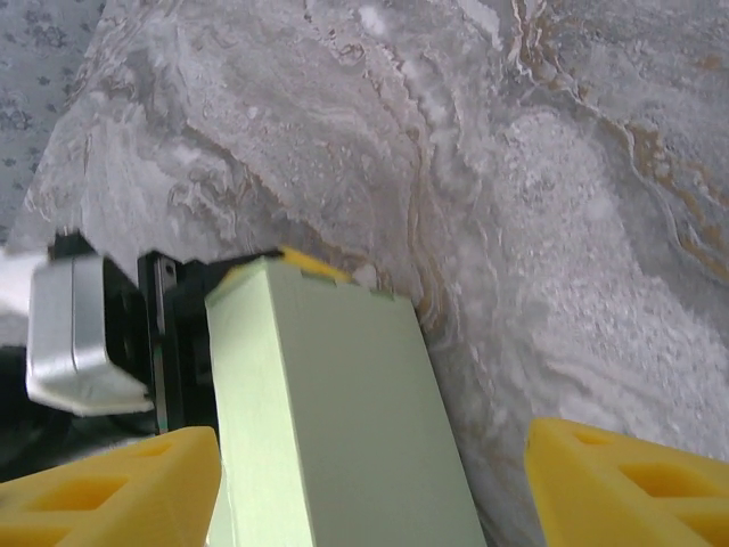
Guess how far the box at pixel [324, 410] is from the lens. Roughly 155 mm from the viewpoint.
Guess how far the point at [29, 260] is from the lens. Estimated at 150 mm.
Which object lies further away from the lens, the point at [280, 285] or the point at [488, 242]? I'd go with the point at [488, 242].
The point at [709, 359] is how far from the camera? Approximately 170 mm.
